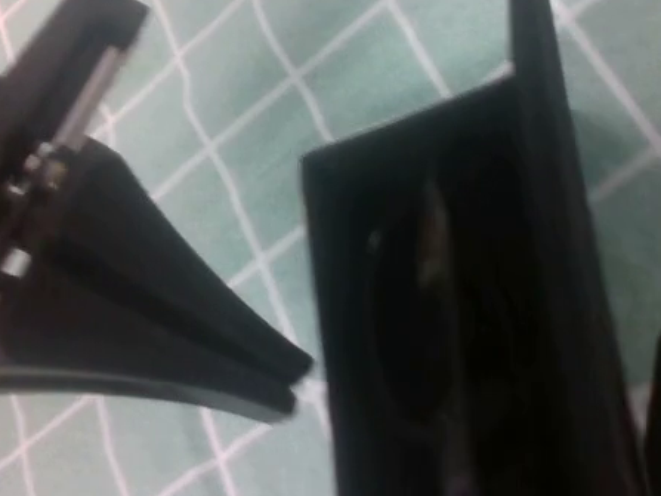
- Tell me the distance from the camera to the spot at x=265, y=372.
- approximately 232 millimeters
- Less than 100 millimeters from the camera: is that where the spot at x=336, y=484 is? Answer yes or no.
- no
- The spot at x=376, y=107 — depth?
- approximately 278 millimeters
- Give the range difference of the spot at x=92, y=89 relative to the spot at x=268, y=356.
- approximately -56 millimeters
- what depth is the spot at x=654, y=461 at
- approximately 116 millimeters
